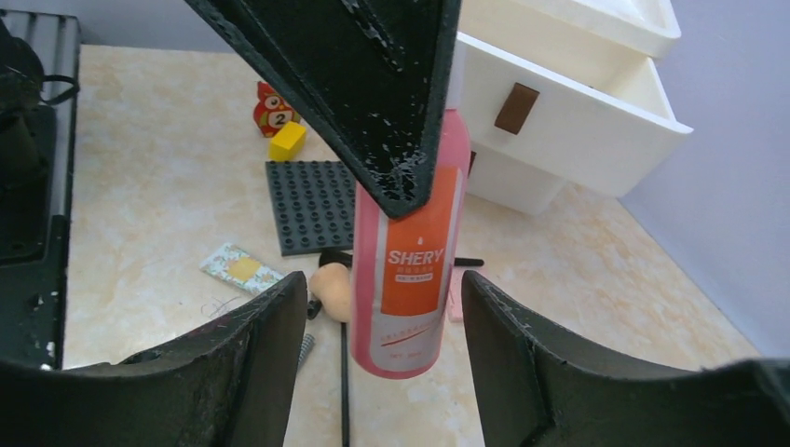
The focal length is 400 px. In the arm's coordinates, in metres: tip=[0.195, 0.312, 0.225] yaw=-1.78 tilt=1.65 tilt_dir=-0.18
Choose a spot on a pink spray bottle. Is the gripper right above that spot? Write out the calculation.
Pink spray bottle: at (404, 247)
Where the gripper would land: (384, 281)
Error right in the picture ≈ -0.005 m (as if seen from straight overhead; perspective puts the point's pixel right of the landing spot)
Error up in the picture ≈ -0.016 m (as if seen from straight overhead; perspective puts the point's pixel above the landing spot)
Picture right, in the arm's axes = (cos(yaw), sin(yaw)) = (cos(-1.78), sin(-1.78)) = (-0.208, -0.978)
Picture up, in the arm's axes = (-sin(yaw), cos(yaw)) = (0.978, -0.208)
Move = error right * picture right + error up * picture up = -0.005 * (-0.208, -0.978) + (-0.016) * (0.978, -0.208) = (-0.015, 0.008) m
Goal = tip + move = (0.195, 0.312) + (-0.015, 0.008) = (0.180, 0.320) m
Length of the move = sqrt((-0.015)^2 + 0.008^2) = 0.017 m
Lined up (within 0.02 m)? 0.017 < 0.02, so yes
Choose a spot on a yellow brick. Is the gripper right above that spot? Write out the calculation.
Yellow brick: at (286, 144)
Where the gripper would land: (384, 281)
Error right in the picture ≈ -0.074 m
Error up in the picture ≈ 0.304 m
Picture right, in the arm's axes = (cos(yaw), sin(yaw)) = (cos(-1.78), sin(-1.78)) = (-0.208, -0.978)
Picture up, in the arm's axes = (-sin(yaw), cos(yaw)) = (0.978, -0.208)
Move = error right * picture right + error up * picture up = -0.074 * (-0.208, -0.978) + 0.304 * (0.978, -0.208) = (0.313, 0.009) m
Goal = tip + move = (0.195, 0.312) + (0.313, 0.009) = (0.508, 0.321) m
Length of the move = sqrt(0.313^2 + 0.009^2) = 0.313 m
Lined up (within 0.02 m)? 0.313 >= 0.02, so no
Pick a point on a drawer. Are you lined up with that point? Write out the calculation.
Drawer: at (602, 130)
Where the gripper would land: (384, 281)
Error right in the picture ≈ 0.176 m
Error up in the picture ≈ 0.187 m
Picture right, in the arm's axes = (cos(yaw), sin(yaw)) = (cos(-1.78), sin(-1.78)) = (-0.208, -0.978)
Picture up, in the arm's axes = (-sin(yaw), cos(yaw)) = (0.978, -0.208)
Move = error right * picture right + error up * picture up = 0.176 * (-0.208, -0.978) + 0.187 * (0.978, -0.208) = (0.146, -0.211) m
Goal = tip + move = (0.195, 0.312) + (0.146, -0.211) = (0.341, 0.101) m
Length of the move = sqrt(0.146^2 + (-0.211)^2) = 0.257 m
Lined up (within 0.02 m)? 0.257 >= 0.02, so no
